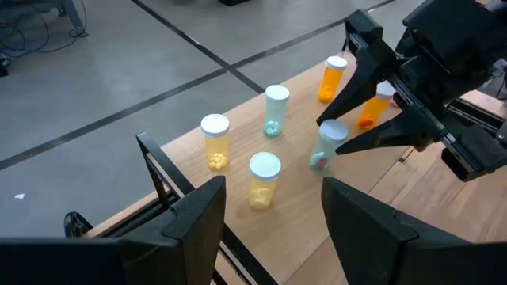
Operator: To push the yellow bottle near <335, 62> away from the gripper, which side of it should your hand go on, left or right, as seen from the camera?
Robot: left
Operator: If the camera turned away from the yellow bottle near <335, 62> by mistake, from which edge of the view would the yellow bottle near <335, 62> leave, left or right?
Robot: right
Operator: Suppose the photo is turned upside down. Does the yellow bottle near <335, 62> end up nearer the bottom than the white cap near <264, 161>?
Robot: yes
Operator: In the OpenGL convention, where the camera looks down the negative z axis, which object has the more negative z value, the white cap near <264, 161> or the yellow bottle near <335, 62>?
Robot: the yellow bottle
